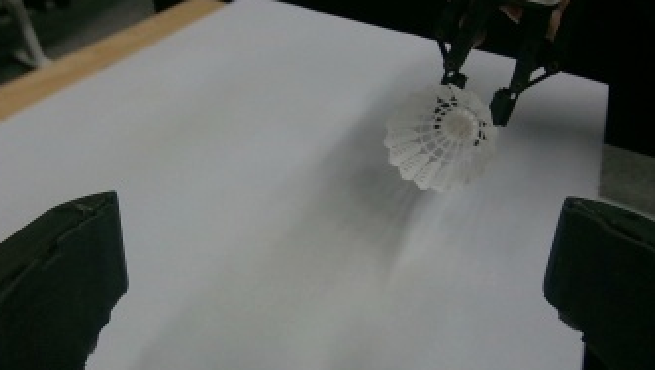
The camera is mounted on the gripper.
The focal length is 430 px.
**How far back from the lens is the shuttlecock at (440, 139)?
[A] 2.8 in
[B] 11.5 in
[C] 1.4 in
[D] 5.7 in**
B

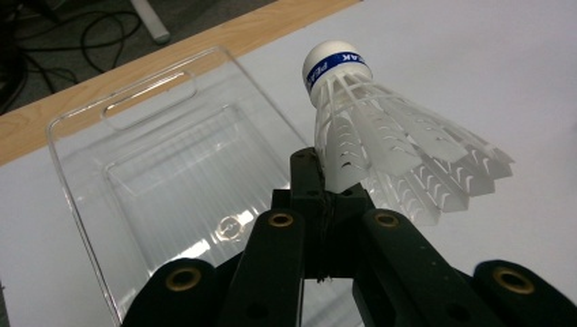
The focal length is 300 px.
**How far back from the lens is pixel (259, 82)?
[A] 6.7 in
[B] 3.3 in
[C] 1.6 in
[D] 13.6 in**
D

